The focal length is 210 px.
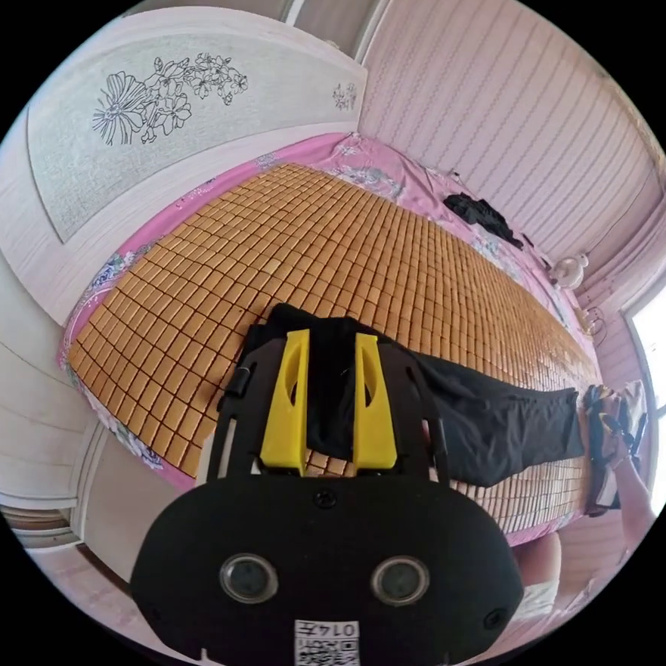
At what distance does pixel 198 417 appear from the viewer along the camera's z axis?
27.9 centimetres

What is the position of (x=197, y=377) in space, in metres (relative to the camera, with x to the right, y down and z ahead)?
(-0.222, 0.073, 0.305)

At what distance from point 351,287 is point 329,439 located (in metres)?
0.321

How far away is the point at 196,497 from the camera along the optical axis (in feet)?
0.138

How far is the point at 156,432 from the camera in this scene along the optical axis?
9.77 inches

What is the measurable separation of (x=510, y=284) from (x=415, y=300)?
0.674 metres

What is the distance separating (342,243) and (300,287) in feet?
0.681

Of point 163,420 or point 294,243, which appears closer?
point 163,420

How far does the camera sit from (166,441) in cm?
24.7

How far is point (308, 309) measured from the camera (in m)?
0.415

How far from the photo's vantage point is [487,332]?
1.785 feet

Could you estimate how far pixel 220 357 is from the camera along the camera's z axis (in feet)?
1.085

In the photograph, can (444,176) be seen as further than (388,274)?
Yes

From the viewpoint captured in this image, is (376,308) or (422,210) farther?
(422,210)

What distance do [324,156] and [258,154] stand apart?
1.320 feet

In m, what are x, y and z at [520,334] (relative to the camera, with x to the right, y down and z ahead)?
(0.696, 0.007, 0.610)

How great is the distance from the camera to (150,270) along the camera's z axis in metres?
0.364

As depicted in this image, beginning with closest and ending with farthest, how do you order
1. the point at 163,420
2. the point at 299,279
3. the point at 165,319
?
the point at 163,420 < the point at 165,319 < the point at 299,279

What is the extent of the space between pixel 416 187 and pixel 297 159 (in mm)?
685

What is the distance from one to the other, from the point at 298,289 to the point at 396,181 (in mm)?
1005

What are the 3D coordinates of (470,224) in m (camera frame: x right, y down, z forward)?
(0.764, -0.599, 0.948)

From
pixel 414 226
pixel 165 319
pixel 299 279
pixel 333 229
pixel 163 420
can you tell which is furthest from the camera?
pixel 414 226

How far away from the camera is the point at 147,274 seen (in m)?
0.358
